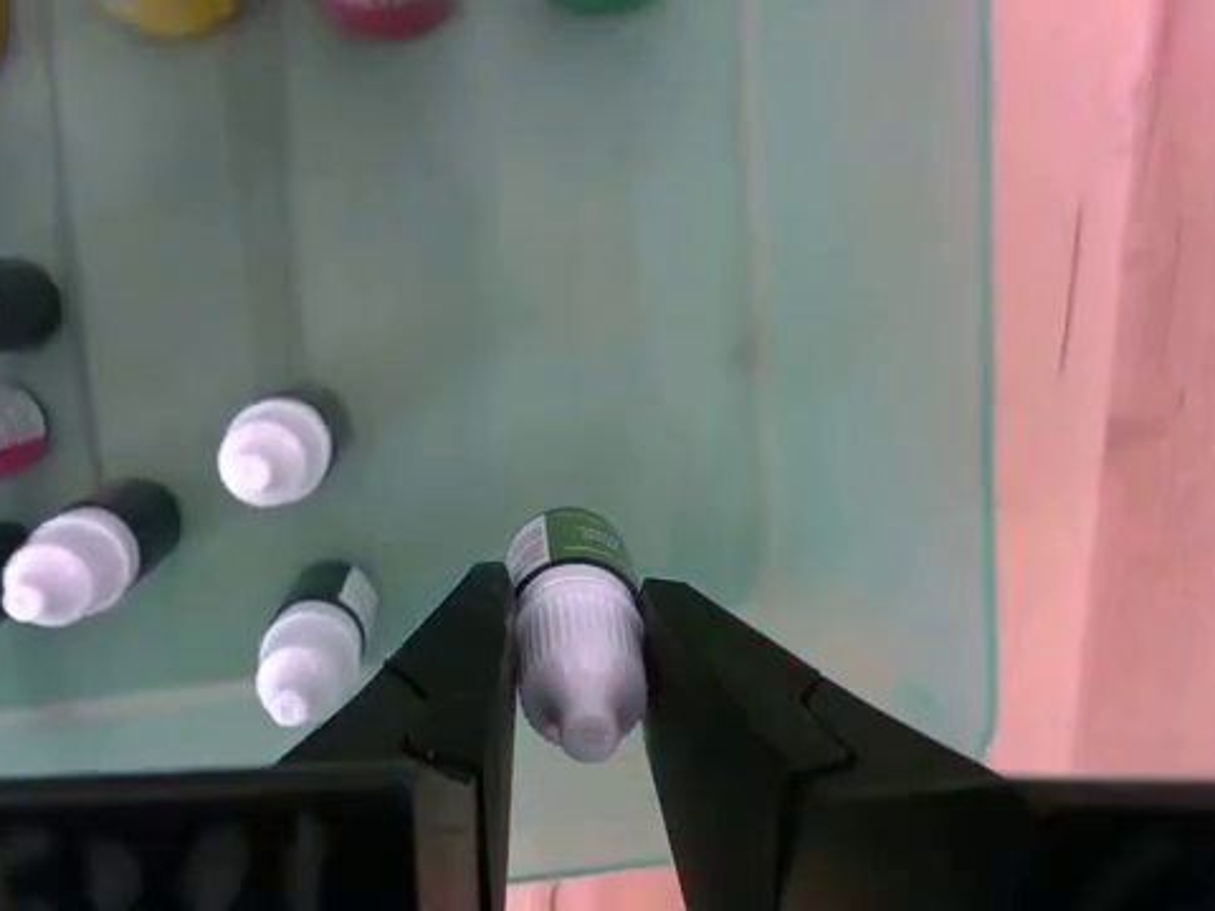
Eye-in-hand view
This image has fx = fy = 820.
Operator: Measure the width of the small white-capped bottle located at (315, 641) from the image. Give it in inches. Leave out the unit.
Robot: 0.7
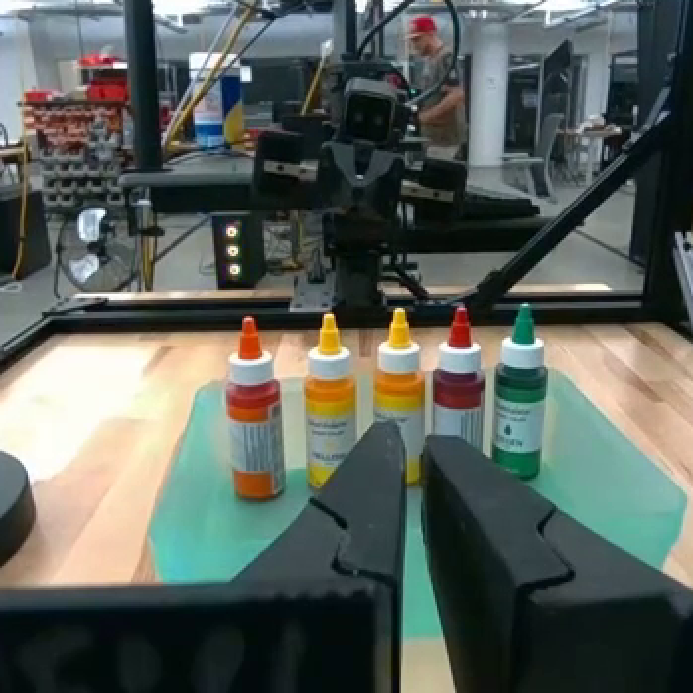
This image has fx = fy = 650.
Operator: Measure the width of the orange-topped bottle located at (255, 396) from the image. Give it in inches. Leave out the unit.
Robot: 1.4
